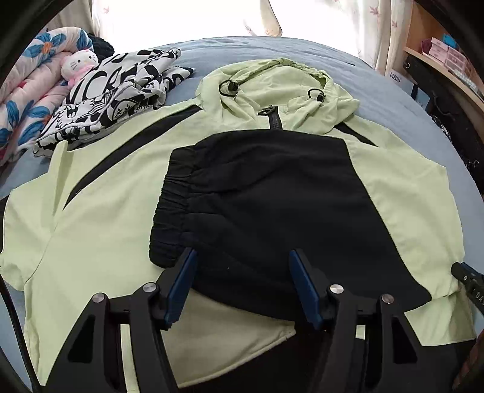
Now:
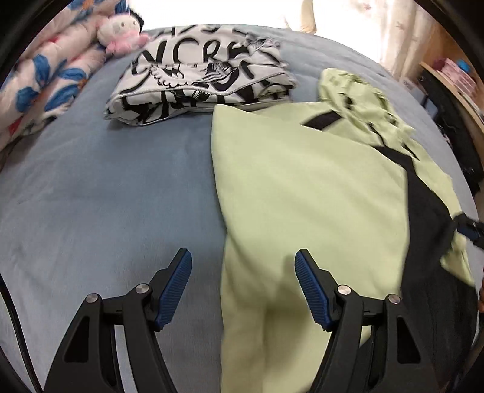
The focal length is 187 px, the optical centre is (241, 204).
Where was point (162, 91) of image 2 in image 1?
[55, 133]
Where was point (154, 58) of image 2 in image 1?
[70, 99]
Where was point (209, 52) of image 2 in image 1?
[111, 81]
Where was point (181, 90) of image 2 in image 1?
[65, 129]
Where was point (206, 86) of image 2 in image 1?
[85, 119]
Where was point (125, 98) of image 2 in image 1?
[38, 142]
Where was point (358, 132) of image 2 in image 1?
[223, 122]
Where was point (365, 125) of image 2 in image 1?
[248, 111]
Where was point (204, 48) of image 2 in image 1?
[109, 78]
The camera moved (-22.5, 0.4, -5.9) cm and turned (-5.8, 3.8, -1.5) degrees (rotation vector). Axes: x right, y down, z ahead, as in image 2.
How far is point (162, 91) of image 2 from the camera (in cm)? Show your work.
Match in image 1: (55, 133)
Lens distortion: too large to triangulate
Depth by eye: about 20.4 cm
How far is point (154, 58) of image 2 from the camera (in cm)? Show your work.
Match in image 1: (70, 99)
Lens distortion: too large to triangulate
Depth by eye: about 23.3 cm
